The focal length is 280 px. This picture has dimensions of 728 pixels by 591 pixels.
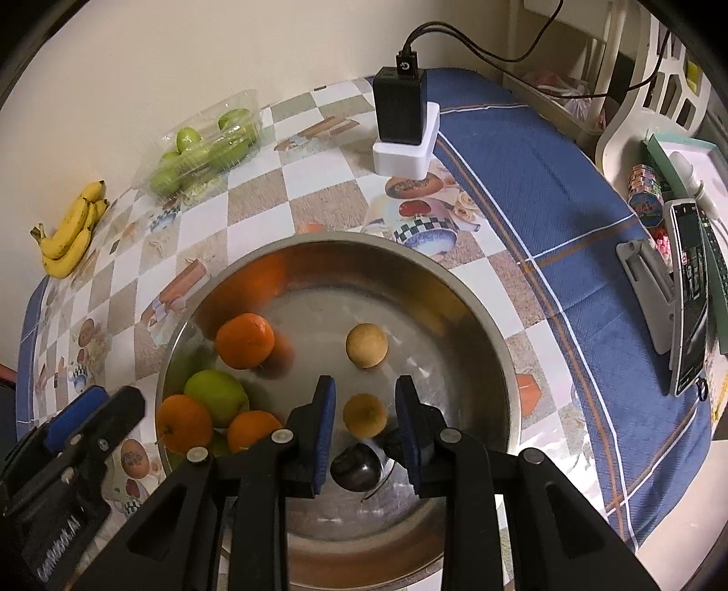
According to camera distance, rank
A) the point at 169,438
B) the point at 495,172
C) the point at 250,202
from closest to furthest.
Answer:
the point at 169,438, the point at 495,172, the point at 250,202

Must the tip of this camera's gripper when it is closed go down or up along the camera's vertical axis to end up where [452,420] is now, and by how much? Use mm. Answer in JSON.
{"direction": "down", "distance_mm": 29}

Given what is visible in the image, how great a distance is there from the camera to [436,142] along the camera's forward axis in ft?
0.813

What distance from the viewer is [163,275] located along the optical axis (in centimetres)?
23.5

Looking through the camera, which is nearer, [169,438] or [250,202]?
[169,438]

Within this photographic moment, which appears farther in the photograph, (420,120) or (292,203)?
(292,203)

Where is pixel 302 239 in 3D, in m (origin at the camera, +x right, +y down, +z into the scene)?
(-0.040, -0.049, 0.180)

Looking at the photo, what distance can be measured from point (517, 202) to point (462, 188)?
0.173 feet

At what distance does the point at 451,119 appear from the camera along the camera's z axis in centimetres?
26.4

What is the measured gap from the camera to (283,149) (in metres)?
0.276

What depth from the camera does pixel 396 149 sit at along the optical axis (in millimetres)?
211

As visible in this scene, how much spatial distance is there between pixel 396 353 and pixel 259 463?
0.403 ft

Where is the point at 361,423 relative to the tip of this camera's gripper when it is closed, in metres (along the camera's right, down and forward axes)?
(-0.002, 0.025, 0.017)

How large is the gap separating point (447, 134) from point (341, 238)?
19.7 cm

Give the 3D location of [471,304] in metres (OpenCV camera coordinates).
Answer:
(0.061, -0.004, 0.148)

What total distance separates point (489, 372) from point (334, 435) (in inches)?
4.00

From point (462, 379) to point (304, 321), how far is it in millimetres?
112

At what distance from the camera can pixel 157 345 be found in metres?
0.207

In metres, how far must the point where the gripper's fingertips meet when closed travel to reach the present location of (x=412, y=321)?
0.065

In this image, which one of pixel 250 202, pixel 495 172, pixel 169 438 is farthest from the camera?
pixel 250 202

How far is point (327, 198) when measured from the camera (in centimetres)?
23.5

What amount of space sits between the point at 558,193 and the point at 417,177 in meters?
0.144

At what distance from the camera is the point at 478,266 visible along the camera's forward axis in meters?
0.190

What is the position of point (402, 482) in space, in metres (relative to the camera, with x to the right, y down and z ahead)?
(0.024, 0.104, 0.146)

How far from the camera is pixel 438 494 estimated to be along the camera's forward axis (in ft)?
0.216

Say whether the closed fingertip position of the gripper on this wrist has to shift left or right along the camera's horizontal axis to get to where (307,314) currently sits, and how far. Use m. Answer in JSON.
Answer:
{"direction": "left", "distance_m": 0.040}

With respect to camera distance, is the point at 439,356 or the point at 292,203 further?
the point at 292,203
